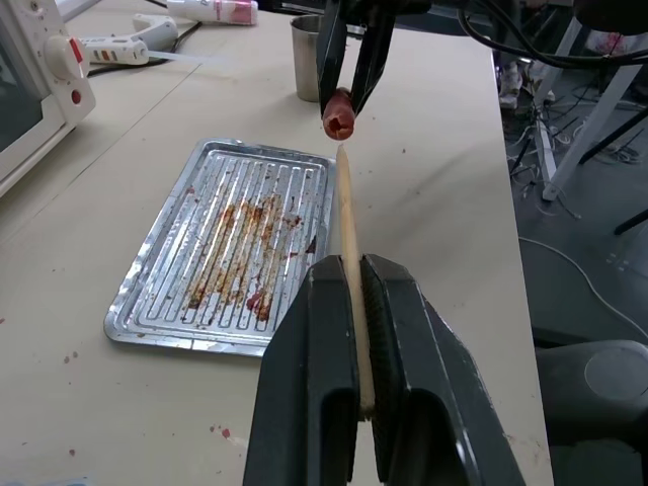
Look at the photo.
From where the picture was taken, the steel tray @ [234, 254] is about 0.299 meters away.
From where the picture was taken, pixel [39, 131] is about 0.336 meters away.
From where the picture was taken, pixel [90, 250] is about 0.301 meters away.
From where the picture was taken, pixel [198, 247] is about 0.302 meters away.
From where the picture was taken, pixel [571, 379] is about 0.378 meters away.
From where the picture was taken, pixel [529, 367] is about 0.266 meters away.
